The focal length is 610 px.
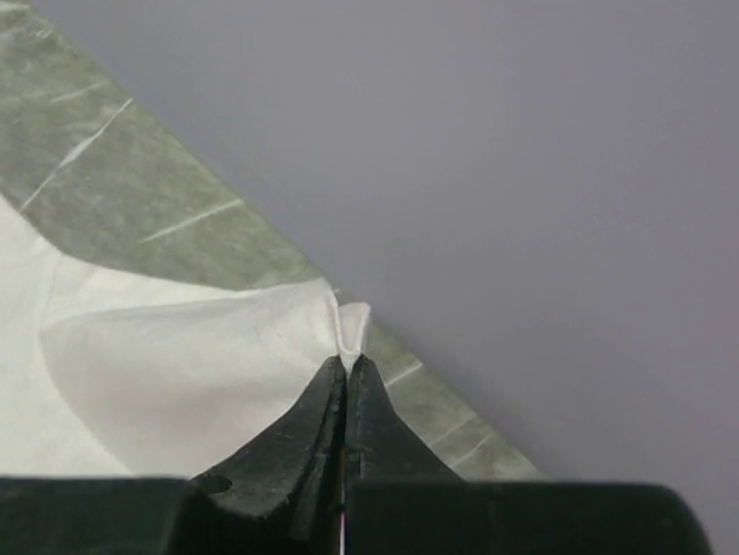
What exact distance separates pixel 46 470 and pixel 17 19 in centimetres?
26.9

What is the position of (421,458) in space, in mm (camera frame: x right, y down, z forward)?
(7, 26, 85)

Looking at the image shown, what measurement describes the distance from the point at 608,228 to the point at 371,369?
121mm

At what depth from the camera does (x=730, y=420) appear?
0.242 meters

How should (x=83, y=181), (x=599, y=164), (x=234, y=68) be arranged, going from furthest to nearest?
(x=83, y=181) → (x=234, y=68) → (x=599, y=164)

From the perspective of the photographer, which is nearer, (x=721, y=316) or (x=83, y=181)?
(x=721, y=316)

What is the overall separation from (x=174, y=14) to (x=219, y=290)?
0.146 metres

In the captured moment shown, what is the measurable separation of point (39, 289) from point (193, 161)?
0.380ft

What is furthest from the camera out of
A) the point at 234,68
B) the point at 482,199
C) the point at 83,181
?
the point at 83,181

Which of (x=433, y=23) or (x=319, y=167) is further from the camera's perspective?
(x=319, y=167)

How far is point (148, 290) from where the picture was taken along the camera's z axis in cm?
34.2

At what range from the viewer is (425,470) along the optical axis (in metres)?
0.080

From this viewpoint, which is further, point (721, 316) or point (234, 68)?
point (234, 68)

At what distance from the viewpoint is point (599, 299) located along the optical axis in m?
0.243

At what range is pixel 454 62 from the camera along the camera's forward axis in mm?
207

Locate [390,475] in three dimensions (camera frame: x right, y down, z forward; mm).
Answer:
(3, 26, 78)

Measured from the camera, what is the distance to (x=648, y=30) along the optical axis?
0.159m

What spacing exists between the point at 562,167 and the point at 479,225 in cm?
5.6

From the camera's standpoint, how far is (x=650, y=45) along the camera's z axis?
16.1 cm

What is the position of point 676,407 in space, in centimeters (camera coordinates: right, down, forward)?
(13.3, 5.6, 25.8)

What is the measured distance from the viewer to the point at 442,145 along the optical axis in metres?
0.239

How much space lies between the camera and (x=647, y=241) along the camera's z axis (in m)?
0.207

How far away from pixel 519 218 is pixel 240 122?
0.164 meters
